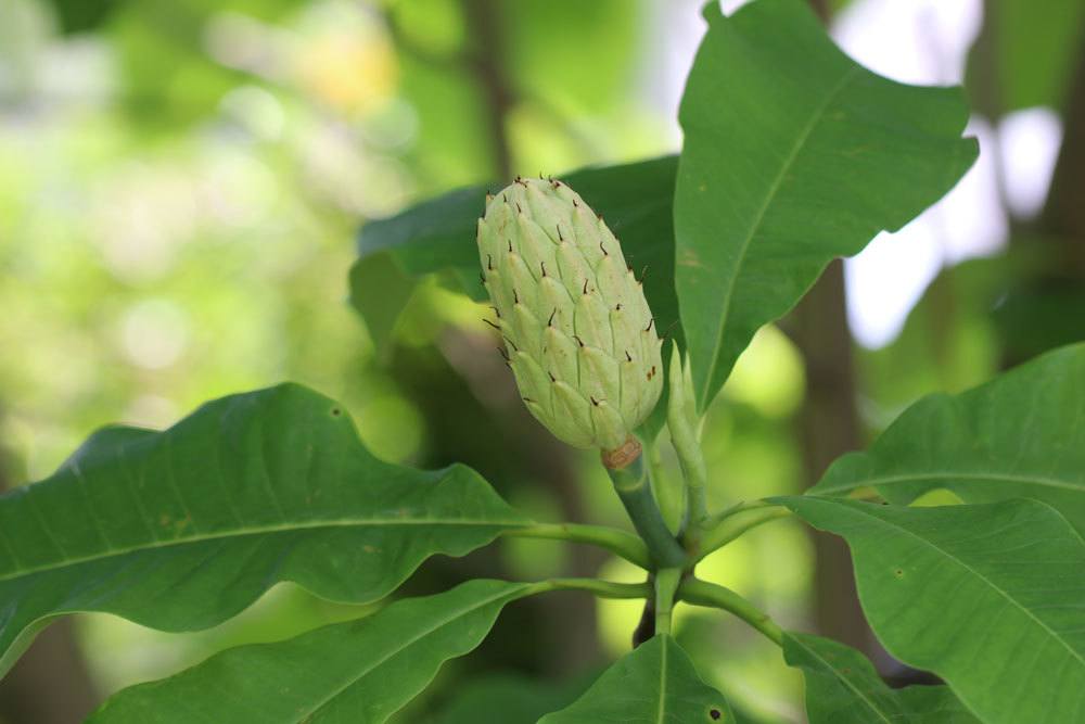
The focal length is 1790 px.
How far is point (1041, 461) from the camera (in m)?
0.485
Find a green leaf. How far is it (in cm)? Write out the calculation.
Position in the image: (459, 251)
Edge pixels: (355, 264), (671, 218)
Apparent size = √((671 - 355)² + (264 - 218)²) = 319 px
Physical size ≈ 10.0 cm
Distance = focal length · physical size / apparent size = 1790 · 10.0 / 319 = 56.1 cm
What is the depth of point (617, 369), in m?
0.448
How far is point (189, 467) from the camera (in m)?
0.500
